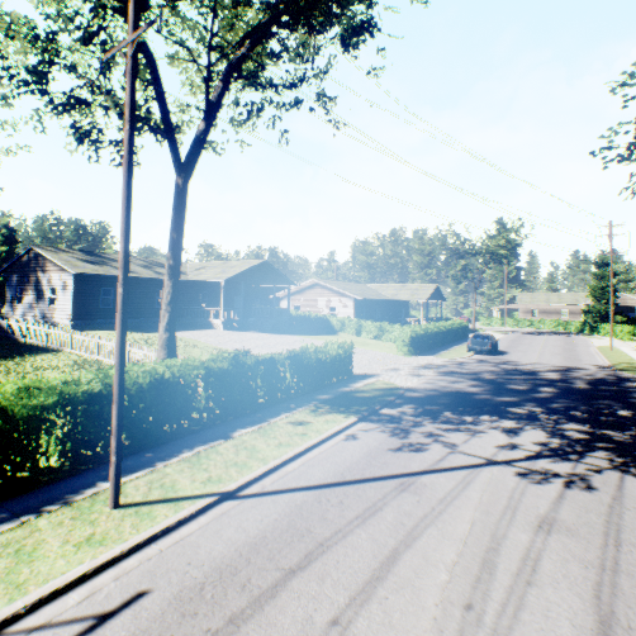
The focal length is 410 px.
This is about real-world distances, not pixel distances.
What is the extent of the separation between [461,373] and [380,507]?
1750cm

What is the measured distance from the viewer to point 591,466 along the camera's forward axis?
35.5 feet

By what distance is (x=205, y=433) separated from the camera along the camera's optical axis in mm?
12071

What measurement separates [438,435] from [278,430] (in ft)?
16.2

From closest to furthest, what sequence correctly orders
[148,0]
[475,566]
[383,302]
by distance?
[475,566], [148,0], [383,302]

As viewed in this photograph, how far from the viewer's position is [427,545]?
23.5ft

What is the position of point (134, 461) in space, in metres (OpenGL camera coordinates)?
(-4.40, -3.40, -9.92)

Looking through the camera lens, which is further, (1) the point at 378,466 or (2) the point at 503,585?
(1) the point at 378,466

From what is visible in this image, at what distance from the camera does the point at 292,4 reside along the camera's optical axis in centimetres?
1296

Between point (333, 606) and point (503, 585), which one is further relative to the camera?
point (503, 585)

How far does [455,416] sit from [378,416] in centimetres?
282

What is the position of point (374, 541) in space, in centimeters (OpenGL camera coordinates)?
(94, -374, -722)

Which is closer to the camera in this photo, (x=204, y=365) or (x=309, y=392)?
(x=204, y=365)

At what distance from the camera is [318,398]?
16772 millimetres

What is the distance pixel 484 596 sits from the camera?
6035 mm

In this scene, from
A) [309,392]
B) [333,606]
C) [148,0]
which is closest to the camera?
[333,606]

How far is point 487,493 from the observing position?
9138 mm

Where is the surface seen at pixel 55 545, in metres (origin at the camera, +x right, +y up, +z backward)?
(-4.15, -3.55, -6.60)

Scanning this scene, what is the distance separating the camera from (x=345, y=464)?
10471 mm

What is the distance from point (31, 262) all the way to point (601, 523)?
37.5 metres

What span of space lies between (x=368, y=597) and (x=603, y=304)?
66.7m

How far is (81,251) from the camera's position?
3323 centimetres

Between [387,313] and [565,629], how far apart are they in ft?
166
